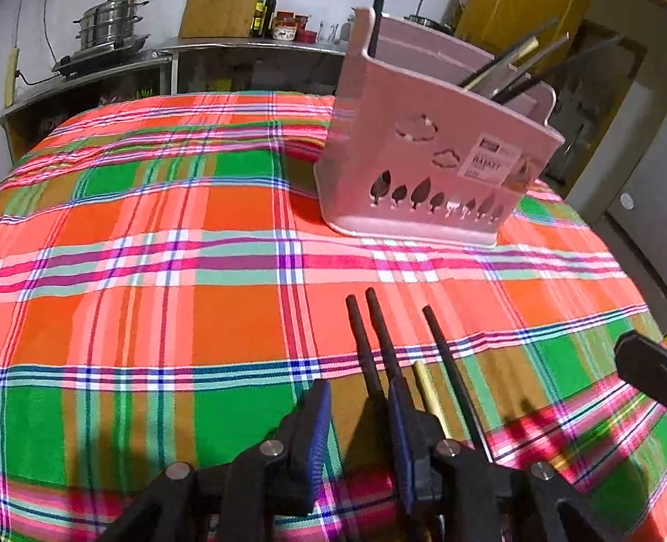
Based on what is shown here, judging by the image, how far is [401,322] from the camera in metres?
0.16

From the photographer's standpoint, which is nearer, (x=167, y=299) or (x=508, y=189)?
(x=167, y=299)

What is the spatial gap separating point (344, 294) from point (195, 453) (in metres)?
0.10

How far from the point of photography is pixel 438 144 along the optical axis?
16.0 cm

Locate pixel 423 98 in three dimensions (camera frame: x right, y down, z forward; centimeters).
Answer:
(4.3, -8.8, 13.7)

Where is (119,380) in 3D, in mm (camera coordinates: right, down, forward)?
(-92, 42, 104)

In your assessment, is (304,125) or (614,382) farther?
(304,125)

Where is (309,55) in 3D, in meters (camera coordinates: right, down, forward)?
(-0.130, -1.008, 1.203)

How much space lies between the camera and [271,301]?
5.87 inches

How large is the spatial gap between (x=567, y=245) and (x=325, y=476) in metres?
0.33

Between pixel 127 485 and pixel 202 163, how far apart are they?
0.694 feet

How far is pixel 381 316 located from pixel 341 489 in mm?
85

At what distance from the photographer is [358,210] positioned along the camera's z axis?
0.636 ft

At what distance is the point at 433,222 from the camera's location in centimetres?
20.8

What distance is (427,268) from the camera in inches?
7.50

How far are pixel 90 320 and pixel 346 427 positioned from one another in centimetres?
13.0

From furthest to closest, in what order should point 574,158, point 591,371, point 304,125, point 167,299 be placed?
point 574,158 → point 304,125 → point 591,371 → point 167,299

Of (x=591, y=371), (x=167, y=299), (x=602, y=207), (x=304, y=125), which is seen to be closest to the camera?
(x=167, y=299)

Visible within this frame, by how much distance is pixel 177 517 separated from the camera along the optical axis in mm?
46

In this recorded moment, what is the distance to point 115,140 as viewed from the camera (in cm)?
24.4

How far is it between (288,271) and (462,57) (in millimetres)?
212

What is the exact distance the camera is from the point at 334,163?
0.656 feet

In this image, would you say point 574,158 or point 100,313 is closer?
point 100,313
